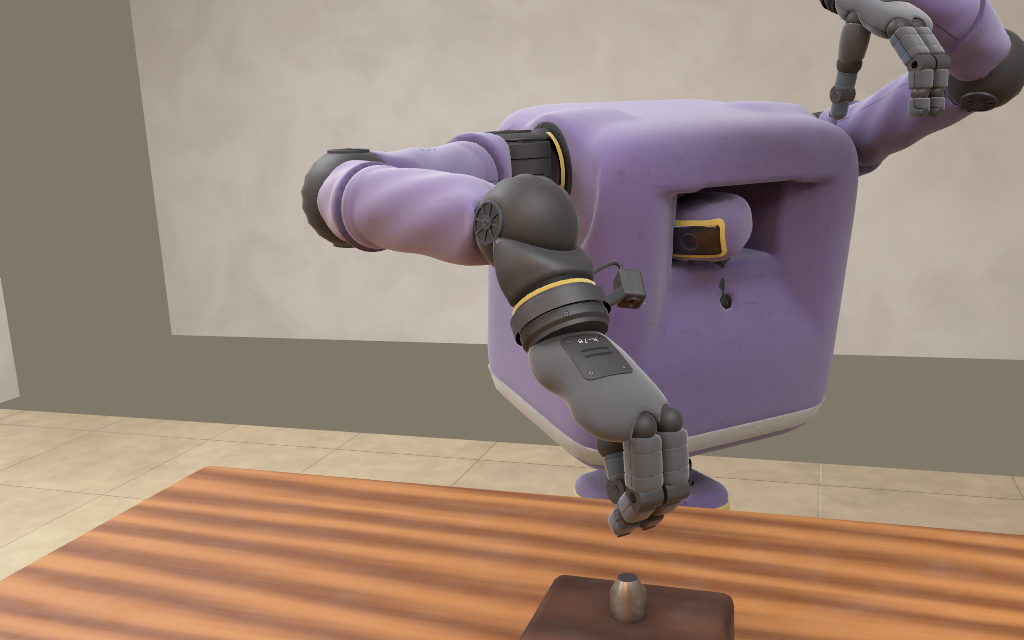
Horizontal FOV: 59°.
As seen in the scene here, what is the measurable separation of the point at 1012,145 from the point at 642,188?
12.688 ft

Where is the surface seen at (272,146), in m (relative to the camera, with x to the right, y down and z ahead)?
(-1.438, -1.041, 5.420)

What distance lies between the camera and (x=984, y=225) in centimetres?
427.4

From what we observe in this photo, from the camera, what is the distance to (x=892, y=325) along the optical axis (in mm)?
4498

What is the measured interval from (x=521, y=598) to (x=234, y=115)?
17.018 ft

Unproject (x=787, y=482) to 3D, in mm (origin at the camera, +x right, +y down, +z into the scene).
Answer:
(917, 541, 3004)

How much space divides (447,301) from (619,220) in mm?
4249

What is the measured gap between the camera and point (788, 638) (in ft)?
2.303

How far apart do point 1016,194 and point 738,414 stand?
3698 millimetres

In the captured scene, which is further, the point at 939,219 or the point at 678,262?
the point at 939,219

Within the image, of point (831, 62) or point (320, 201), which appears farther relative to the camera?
point (831, 62)

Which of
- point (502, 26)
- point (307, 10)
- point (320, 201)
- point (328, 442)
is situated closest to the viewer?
point (320, 201)

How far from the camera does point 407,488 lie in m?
1.044

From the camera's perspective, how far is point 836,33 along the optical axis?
14.141 ft

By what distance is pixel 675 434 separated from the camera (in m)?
0.536

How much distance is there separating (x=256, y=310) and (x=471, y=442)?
8.677 feet

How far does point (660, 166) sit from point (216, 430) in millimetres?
3243

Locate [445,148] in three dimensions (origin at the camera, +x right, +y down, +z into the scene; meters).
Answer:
(-0.072, -0.185, 0.975)

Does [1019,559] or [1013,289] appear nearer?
[1019,559]

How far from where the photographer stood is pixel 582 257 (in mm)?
597

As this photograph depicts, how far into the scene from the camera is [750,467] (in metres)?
3.151

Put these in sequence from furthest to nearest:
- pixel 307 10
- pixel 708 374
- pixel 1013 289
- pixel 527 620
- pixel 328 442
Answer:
pixel 307 10
pixel 1013 289
pixel 328 442
pixel 708 374
pixel 527 620

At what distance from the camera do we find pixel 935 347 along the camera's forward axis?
4455 mm
